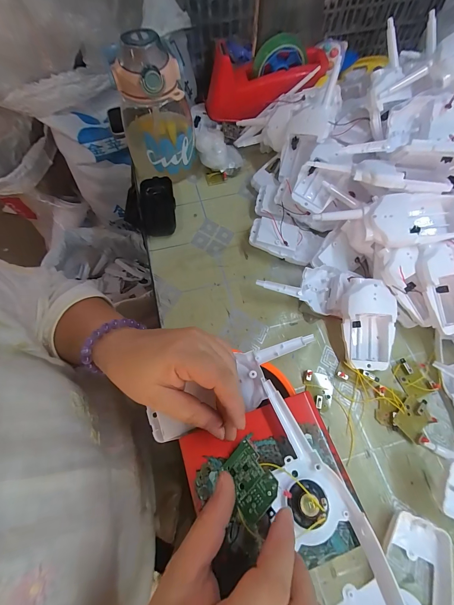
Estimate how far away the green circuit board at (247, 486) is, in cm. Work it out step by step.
Edges: (230, 455), (267, 511)
True size ~ 4.8 cm
Apparent size = sqrt((267 - 230)**2 + (511 - 455)**2) = 67 px
Focal length ~ 270 px
Distance from the camera = focal length * true size / apparent size = 270 * 4.8 / 67 = 19.3 cm
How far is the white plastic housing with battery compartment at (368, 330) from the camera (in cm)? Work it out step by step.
Edges: (368, 279), (368, 371)
True size ~ 11.3 cm
Apparent size = 371 - 279 = 92 px
Distance from the camera = focal length * true size / apparent size = 270 * 11.3 / 92 = 33.2 cm
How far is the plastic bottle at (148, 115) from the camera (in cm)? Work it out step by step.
Edges: (140, 28), (172, 181)
True size ~ 24.0 cm
Apparent size = sqrt((172 - 140)**2 + (181 - 28)**2) = 156 px
Distance from the camera = focal length * true size / apparent size = 270 * 24.0 / 156 = 41.5 cm
